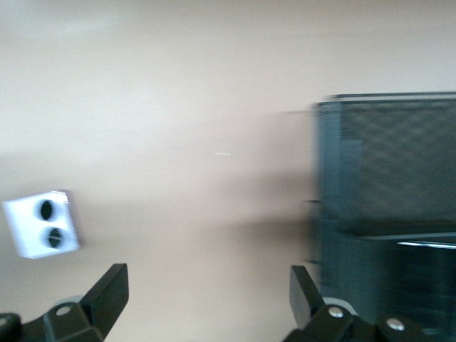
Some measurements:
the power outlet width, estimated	9.1 centimetres.
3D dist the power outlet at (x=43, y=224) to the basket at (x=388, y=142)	50.5 centimetres.
